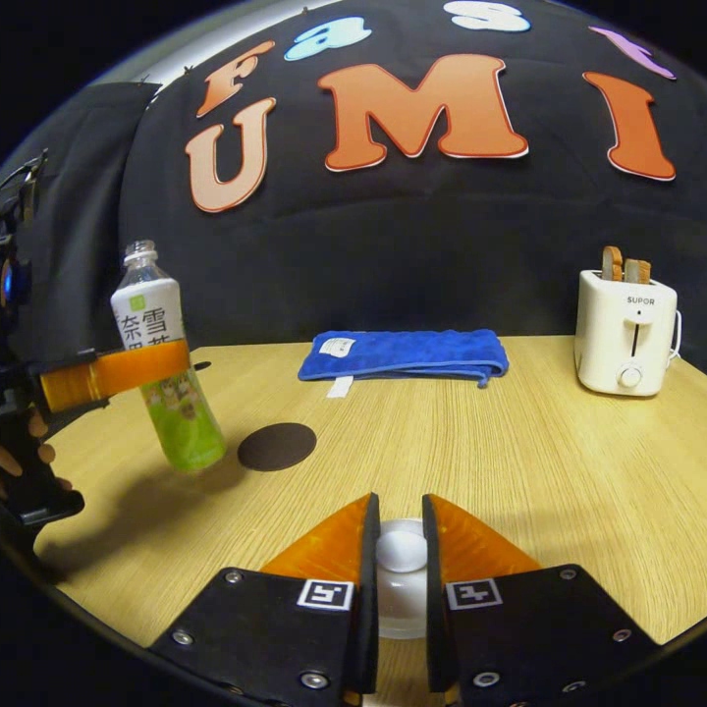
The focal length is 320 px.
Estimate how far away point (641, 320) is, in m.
0.291
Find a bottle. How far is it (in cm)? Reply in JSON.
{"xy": [146, 296], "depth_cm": 16.2}
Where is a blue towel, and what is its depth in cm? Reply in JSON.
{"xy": [365, 354], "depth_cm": 53.8}
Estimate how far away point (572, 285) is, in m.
0.527
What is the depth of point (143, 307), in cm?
16.2
